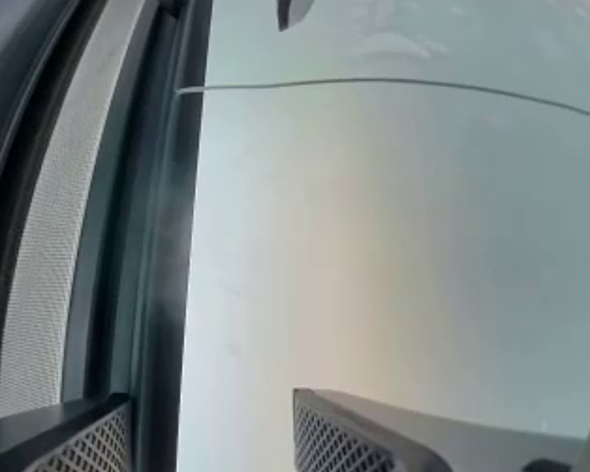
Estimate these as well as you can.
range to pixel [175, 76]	4.4 inches
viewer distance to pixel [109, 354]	3.0 inches
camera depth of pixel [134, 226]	3.6 inches
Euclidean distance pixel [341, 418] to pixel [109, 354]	3.0 inches
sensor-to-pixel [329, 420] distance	2.9 inches
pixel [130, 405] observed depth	2.8 inches
